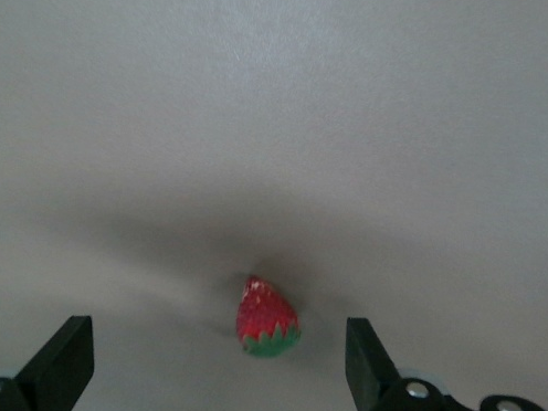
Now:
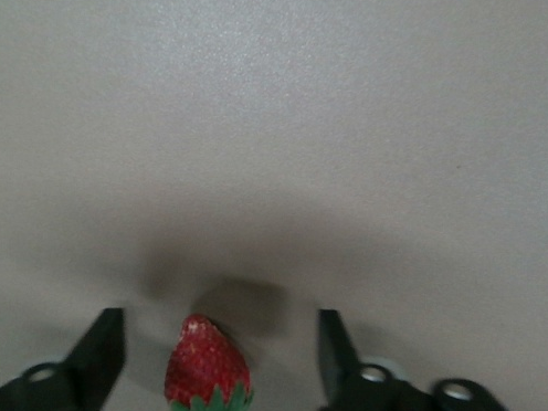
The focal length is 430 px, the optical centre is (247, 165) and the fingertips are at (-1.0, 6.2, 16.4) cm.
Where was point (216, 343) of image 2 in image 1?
[274, 296]
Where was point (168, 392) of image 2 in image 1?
[239, 328]
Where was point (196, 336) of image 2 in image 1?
[258, 291]
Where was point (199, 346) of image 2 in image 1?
[262, 298]
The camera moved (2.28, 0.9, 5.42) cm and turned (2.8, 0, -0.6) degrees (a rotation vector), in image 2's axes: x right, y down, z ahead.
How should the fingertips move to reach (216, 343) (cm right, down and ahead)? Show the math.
In image 1: (274, 296)
Lens distortion: small
Without the rotation = (274, 296) rotated by (-2.8, 0, 0.6) degrees = (273, 320)
Disparity in x = 273 - 216 = 57 px
Pixels from centre = 273 - 247 = 26 px
Depth = (focal length × move right - pixels from centre × move ahead) / disparity = (430 × 2.28 - 26 × 5.42) / 57 = (980.4 - 140.92) / 57 = 839.48 / 57 = 14.7 cm
Right of the camera = (x - centre x) × depth / focal length = (216 - 247) × 14.7 / 430 = -1.1 cm
Down from the camera = (y - centre y) × depth / focal length = (343 - 165) × 14.7 / 430 = 6.1 cm
From the fingertips = (right, down, depth) - fingertips = (-1.1, 6.1, 14.7) - (-1.0, 6.2, 16.4) = (-0.1, -0.1, -1.7) cm
Would the fingertips close on that exact spot? yes
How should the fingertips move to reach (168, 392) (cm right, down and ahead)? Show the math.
In image 1: (239, 328)
Lens distortion: small
Without the rotation = (239, 328) rotated by (-2.8, 0, 0.6) degrees = (237, 352)
Disparity in x = 237 - 168 = 69 px
Pixels from centre = 237 - 247 = -10 px
Depth = (focal length × move right - pixels from centre × move ahead) / disparity = (430 × 2.28 - (-10) × 5.42) / 69 = (980.4 - (-54.2)) / 69 = 1034.6 / 69 = 15.0 cm
Right of the camera = (x - centre x) × depth / focal length = (168 - 247) × 15.0 / 430 = -2.8 cm
Down from the camera = (y - centre y) × depth / focal length = (392 - 165) × 15.0 / 430 = 7.9 cm
From the fingertips = (right, down, depth) - fingertips = (-2.8, 7.9, 15.0) - (-1.0, 6.2, 16.4) = (-1.8, 1.7, -1.4) cm
Would the fingertips close on that exact spot? maybe
